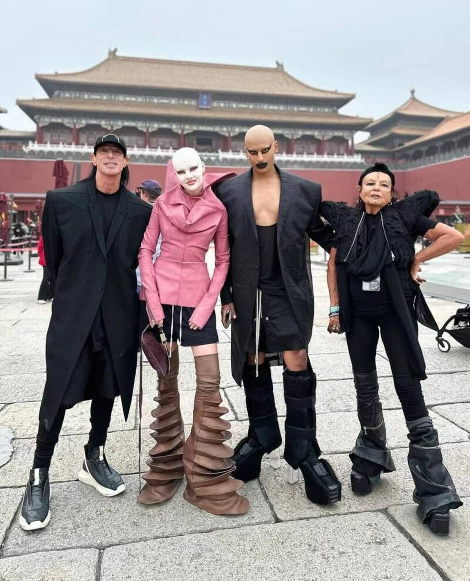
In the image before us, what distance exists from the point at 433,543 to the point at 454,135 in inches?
1145

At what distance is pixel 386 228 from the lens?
2008 mm

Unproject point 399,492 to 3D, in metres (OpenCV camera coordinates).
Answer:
(0.74, 0.91, 2.06)

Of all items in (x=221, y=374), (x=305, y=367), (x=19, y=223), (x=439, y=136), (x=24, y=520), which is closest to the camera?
(x=24, y=520)

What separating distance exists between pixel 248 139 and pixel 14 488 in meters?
1.92

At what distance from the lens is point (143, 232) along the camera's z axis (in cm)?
212

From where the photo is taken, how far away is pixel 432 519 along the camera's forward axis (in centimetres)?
176

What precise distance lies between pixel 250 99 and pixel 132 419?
1160 inches

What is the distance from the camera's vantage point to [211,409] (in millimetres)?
1991

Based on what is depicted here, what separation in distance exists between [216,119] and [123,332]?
1076 inches

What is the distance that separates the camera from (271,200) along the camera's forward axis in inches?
85.5

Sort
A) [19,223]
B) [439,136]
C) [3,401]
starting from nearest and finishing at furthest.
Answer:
[3,401], [19,223], [439,136]

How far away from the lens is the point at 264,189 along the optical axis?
220cm

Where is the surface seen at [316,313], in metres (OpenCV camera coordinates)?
(1.09, 0.31, 6.16)

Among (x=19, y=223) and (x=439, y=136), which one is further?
(x=439, y=136)

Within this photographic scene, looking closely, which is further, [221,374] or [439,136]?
[439,136]

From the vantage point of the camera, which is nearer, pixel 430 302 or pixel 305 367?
pixel 305 367

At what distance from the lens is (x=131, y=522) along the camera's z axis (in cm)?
186

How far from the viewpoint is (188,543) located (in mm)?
1716

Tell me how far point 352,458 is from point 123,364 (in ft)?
3.69

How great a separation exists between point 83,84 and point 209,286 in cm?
2927

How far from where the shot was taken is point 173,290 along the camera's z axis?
2.03m

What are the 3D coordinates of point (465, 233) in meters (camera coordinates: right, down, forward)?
(7.97, -1.98, 15.87)
